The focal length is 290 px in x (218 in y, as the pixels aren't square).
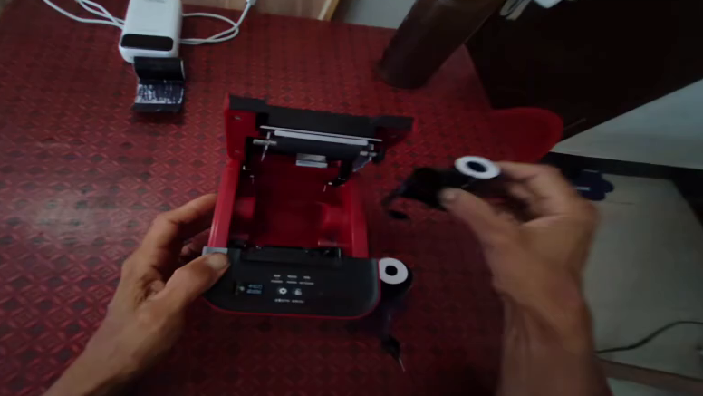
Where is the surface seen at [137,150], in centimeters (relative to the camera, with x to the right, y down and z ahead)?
(-24.0, -7.3, 28.4)

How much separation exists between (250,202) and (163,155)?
16.2 cm

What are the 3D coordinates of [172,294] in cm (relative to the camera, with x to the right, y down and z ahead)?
(-9.7, 7.0, 13.8)

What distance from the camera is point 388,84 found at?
48.0 cm

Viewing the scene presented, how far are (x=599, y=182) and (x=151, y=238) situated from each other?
216.0 centimetres

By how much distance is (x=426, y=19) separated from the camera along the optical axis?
0.397 metres

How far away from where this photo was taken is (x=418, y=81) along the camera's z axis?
0.492 meters

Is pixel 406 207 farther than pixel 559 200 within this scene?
Yes

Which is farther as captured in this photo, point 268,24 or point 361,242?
point 268,24

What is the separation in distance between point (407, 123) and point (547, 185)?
12.8 centimetres

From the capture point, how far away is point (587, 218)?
9.77 inches

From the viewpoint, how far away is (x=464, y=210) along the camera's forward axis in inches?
9.93

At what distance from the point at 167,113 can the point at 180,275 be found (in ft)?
0.967

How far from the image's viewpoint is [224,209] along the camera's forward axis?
0.203 m

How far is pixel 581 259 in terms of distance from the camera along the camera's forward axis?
0.244 metres

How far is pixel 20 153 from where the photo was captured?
23.2 centimetres

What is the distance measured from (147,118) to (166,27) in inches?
6.61

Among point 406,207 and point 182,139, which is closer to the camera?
point 182,139

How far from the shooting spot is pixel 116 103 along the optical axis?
300mm

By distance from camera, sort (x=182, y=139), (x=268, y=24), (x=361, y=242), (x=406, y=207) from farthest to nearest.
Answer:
(x=268, y=24), (x=406, y=207), (x=182, y=139), (x=361, y=242)

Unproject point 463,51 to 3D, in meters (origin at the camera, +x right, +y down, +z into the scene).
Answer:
(0.183, -0.340, 0.602)

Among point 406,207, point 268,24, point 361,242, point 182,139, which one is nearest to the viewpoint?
point 361,242

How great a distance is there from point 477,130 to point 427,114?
86mm
